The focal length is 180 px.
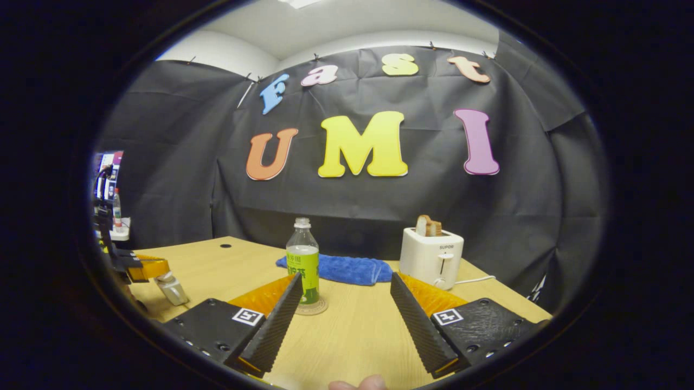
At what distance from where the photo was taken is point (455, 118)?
0.530 metres

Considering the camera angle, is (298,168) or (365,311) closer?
(365,311)

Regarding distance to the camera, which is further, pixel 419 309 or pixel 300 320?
pixel 300 320

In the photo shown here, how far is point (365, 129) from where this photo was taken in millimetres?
677

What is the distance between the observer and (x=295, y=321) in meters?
0.236

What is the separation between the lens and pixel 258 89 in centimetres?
104.4

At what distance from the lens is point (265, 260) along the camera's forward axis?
1.788ft

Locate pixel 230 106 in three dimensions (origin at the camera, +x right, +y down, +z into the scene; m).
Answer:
(-0.995, -0.879, 0.992)

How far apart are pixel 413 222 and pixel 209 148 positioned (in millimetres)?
1363

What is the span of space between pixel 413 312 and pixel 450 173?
0.568 meters

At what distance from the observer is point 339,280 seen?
436mm

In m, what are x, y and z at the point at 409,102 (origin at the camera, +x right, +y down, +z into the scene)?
(0.271, -0.498, 0.638)

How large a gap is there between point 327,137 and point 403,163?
35.9 centimetres

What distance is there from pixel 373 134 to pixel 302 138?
1.159ft

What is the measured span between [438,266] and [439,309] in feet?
1.015

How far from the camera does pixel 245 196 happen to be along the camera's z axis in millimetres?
822

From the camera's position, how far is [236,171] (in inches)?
34.55

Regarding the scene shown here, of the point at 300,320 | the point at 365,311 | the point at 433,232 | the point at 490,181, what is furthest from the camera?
the point at 490,181

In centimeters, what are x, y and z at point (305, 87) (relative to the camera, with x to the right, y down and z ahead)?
(-28.0, -81.7, 87.0)

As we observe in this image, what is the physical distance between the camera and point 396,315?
0.270 metres

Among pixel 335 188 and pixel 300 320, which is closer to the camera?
pixel 300 320

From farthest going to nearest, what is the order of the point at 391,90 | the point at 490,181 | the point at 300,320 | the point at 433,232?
the point at 391,90
the point at 490,181
the point at 433,232
the point at 300,320

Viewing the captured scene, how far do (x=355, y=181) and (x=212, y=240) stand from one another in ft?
2.609
